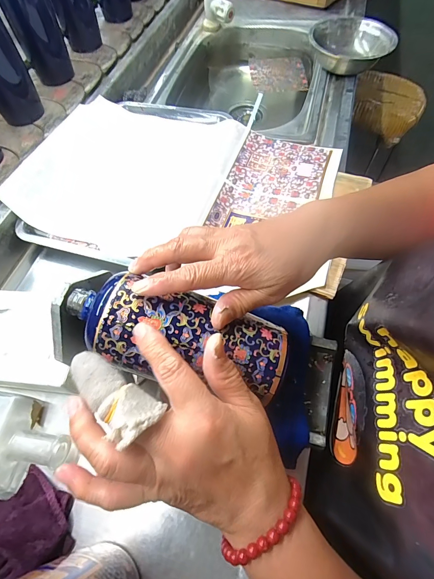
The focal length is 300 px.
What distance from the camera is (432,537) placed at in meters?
0.177

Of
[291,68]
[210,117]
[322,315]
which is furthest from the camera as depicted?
[291,68]

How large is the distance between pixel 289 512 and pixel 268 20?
1049 millimetres

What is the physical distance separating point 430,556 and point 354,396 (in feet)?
0.373

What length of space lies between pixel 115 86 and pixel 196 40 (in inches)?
11.22

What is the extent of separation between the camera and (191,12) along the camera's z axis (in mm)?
913

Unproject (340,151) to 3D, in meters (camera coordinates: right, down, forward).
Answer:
(0.205, -0.229, 0.501)

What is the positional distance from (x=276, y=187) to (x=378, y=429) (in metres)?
0.359

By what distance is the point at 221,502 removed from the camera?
0.606 feet

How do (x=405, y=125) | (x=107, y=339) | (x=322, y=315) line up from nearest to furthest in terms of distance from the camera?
(x=107, y=339) → (x=322, y=315) → (x=405, y=125)

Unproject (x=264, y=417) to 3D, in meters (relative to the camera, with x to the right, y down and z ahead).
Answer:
(0.032, 0.086, 0.201)

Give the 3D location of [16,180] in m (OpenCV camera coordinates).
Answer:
(-0.311, -0.168, 0.465)

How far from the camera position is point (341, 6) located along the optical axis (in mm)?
787

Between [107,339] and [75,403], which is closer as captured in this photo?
[75,403]

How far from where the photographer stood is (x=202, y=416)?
0.178 m

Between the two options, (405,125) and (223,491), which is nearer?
(223,491)

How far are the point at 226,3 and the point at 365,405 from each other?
89.7cm

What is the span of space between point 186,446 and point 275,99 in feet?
2.527

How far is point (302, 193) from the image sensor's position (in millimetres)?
458

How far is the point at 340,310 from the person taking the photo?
357 mm

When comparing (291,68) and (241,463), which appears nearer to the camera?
(241,463)

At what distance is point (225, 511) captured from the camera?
7.35 inches

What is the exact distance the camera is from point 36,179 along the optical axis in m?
0.487
